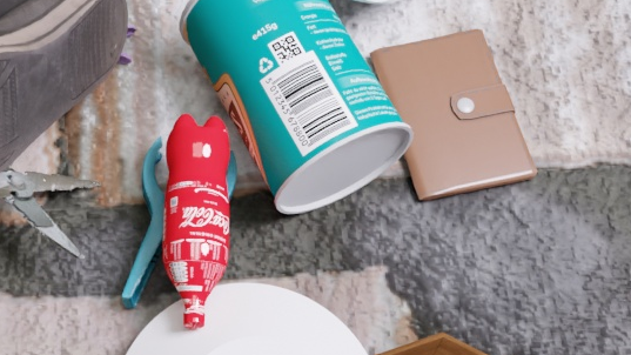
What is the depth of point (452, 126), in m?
0.75
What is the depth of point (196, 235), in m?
0.66
